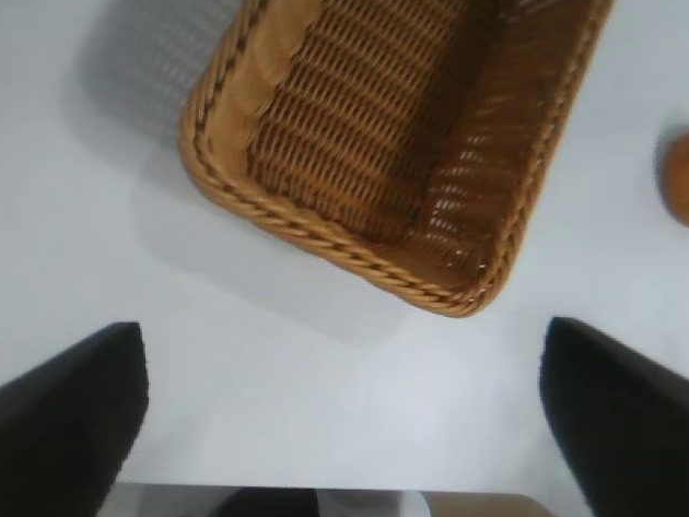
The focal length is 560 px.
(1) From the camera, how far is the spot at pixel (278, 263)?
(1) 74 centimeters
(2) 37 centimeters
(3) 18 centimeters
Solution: 2
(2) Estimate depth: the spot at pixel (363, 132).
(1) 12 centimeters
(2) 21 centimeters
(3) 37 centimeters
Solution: 3
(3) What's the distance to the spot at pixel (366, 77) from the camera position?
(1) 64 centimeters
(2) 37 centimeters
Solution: 2
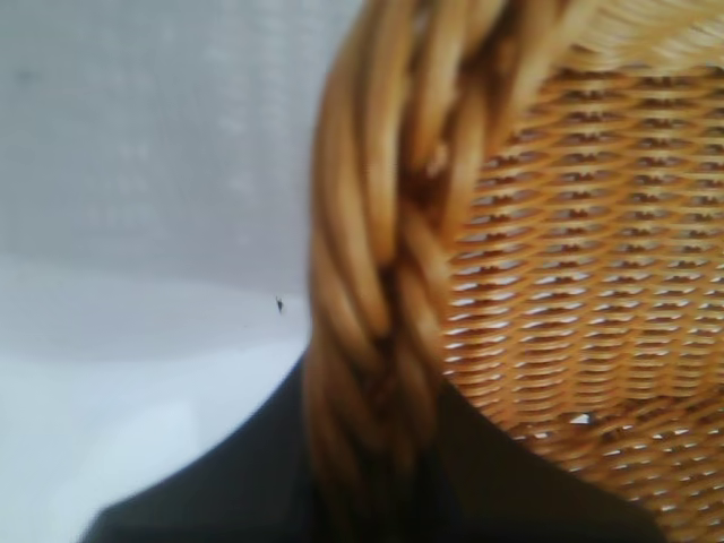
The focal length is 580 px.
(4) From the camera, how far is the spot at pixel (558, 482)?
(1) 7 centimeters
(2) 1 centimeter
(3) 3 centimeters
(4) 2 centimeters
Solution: 1
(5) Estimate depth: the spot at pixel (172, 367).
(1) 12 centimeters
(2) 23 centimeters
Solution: 2
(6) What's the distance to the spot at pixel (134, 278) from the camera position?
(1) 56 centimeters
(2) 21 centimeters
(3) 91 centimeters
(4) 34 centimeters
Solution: 2
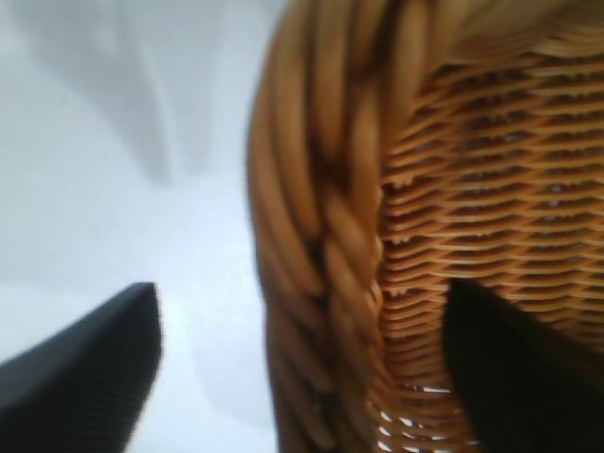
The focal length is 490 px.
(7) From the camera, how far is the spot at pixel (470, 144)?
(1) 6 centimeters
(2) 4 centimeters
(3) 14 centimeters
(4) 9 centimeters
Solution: 3
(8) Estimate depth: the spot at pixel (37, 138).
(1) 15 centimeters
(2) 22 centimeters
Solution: 1
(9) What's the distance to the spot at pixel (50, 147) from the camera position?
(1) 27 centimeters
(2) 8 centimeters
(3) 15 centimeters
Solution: 3
